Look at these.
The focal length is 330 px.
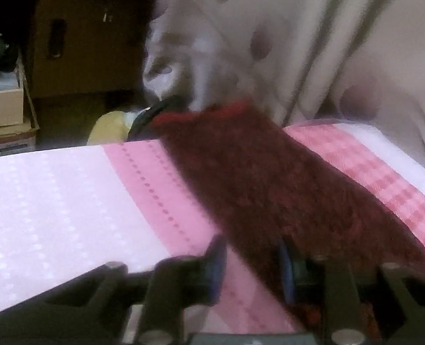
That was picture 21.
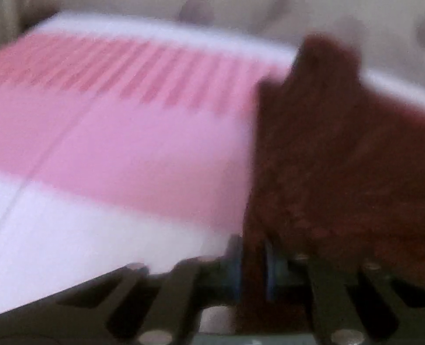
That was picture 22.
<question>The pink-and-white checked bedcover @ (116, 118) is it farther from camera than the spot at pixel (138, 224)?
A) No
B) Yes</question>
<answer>B) Yes</answer>
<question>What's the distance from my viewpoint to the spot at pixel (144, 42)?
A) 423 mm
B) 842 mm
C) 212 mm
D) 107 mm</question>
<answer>A) 423 mm</answer>
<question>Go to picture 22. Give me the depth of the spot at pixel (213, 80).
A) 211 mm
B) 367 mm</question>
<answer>B) 367 mm</answer>
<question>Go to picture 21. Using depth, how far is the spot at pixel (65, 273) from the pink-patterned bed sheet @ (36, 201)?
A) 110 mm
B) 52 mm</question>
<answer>B) 52 mm</answer>
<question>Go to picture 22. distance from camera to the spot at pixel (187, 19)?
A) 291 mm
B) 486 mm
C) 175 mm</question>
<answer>B) 486 mm</answer>
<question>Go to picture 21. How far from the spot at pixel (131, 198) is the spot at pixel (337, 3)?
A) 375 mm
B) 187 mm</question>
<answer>A) 375 mm</answer>
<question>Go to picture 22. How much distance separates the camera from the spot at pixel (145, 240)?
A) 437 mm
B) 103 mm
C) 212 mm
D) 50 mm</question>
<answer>C) 212 mm</answer>
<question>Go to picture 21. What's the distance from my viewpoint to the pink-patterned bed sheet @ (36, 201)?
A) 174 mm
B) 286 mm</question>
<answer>A) 174 mm</answer>
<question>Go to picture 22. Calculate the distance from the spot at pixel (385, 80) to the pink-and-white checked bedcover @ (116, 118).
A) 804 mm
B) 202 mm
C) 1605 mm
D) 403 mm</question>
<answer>D) 403 mm</answer>
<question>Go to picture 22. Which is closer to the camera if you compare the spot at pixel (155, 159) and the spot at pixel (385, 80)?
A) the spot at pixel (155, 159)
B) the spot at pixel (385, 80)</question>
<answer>A) the spot at pixel (155, 159)</answer>
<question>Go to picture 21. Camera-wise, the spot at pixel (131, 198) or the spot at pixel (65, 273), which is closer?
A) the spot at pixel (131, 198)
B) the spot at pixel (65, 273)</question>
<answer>B) the spot at pixel (65, 273)</answer>
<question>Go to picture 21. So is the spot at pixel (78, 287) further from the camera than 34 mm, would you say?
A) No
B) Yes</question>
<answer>B) Yes</answer>
